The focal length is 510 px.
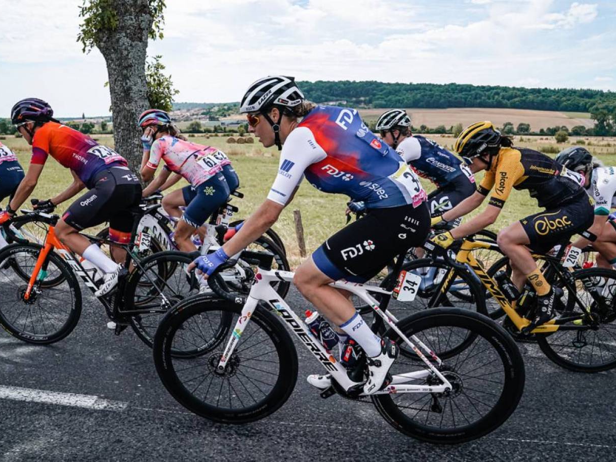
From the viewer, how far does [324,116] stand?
324cm

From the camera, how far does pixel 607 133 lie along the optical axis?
49.8 meters

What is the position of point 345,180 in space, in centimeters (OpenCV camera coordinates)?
(24, -32, 324)

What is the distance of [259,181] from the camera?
29.6 meters

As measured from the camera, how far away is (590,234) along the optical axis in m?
5.11

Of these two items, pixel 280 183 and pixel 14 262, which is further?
pixel 14 262

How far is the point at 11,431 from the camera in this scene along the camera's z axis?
350 cm

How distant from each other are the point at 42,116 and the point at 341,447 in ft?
14.7

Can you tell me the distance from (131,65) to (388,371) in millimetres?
8188

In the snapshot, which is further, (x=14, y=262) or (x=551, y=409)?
(x=14, y=262)

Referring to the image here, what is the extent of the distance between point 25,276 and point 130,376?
1.76 metres

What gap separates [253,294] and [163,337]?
781 mm

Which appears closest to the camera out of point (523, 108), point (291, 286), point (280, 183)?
point (280, 183)

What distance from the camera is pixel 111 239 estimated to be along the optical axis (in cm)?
525

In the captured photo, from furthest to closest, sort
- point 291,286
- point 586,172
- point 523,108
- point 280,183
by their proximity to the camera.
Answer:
point 523,108 → point 291,286 → point 586,172 → point 280,183

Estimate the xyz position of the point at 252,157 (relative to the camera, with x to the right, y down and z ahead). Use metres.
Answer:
(-4.87, -6.49, 45.16)

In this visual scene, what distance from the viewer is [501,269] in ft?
19.9

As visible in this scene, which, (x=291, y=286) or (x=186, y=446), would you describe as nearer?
(x=186, y=446)

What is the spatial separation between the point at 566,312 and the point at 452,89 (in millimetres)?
63784

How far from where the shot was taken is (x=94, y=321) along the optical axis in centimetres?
553

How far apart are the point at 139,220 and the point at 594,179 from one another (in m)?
4.94

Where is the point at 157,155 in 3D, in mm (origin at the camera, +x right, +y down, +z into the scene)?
(-1883, -942, 6397)

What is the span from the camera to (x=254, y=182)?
28996 millimetres
